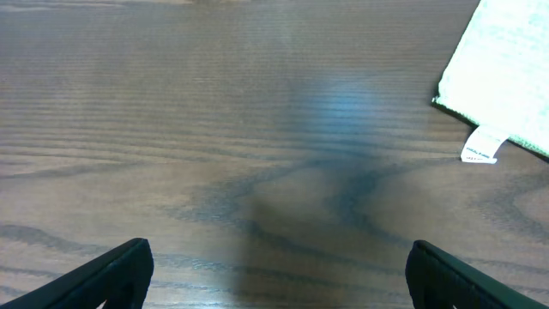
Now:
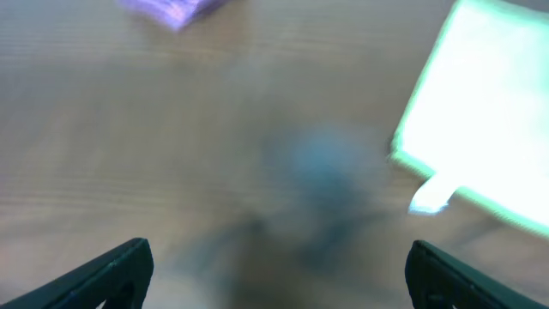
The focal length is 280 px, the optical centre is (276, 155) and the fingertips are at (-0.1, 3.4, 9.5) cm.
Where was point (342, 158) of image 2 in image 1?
[378, 102]
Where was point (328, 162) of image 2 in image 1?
[361, 107]
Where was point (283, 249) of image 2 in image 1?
[309, 198]
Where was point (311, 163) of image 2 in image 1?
[342, 108]
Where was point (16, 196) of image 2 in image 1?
[32, 147]
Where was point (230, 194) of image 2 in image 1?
[251, 142]
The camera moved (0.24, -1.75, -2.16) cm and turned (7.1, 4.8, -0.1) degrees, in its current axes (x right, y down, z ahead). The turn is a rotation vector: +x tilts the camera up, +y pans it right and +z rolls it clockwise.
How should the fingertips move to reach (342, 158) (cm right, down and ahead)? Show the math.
Same point in image 1: (378, 102)
Lens distortion: small
Without the rotation = (378, 102) rotated by (-7.1, -4.8, 0.1) degrees = (351, 138)
Shift in y = 138 - 158 = -20 px
Pixels from centre = 138 - 155 = -17 px
Depth = (focal length × move down - pixels from centre × move ahead) / shift = (280 × (-1.75) - (-17) × (-2.16)) / (-20) = (-490 - 36.72) / (-20) = -526.72 / (-20) = 26.3 cm
Right of the camera = (x - centre x) × depth / focal length = (342 - 276) × 26.3 / 280 = 6.2 cm
Down from the camera = (y - centre y) × depth / focal length = (158 - 155) × 26.3 / 280 = 0.3 cm
Offset = (right, down, depth) - fingertips = (6.2, 0.3, 26.3) - (-0.1, 3.4, 9.5) = (6.3, -3.1, 16.8) cm
Between the fingers? no
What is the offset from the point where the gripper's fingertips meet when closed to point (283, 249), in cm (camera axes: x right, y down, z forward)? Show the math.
Same point in image 1: (309, 198)
Lens distortion: small
Without the rotation = (309, 198) rotated by (-7.1, -4.8, 0.1) degrees = (286, 234)
Shift in y = 234 - 249 = -15 px
Pixels from centre = 234 - 155 = 79 px
Depth = (focal length × move down - pixels from centre × move ahead) / shift = (280 × (-1.75) - 79 × (-2.16)) / (-15) = (-490 - (-170.64)) / (-15) = -319.36 / (-15) = 21.3 cm
Right of the camera = (x - centre x) × depth / focal length = (283 - 276) × 21.3 / 280 = 0.5 cm
Down from the camera = (y - centre y) × depth / focal length = (249 - 155) × 21.3 / 280 = 7.2 cm
Offset = (right, down, depth) - fingertips = (0.5, 7.2, 21.3) - (-0.1, 3.4, 9.5) = (0.6, 3.8, 11.8) cm
Between the fingers? no
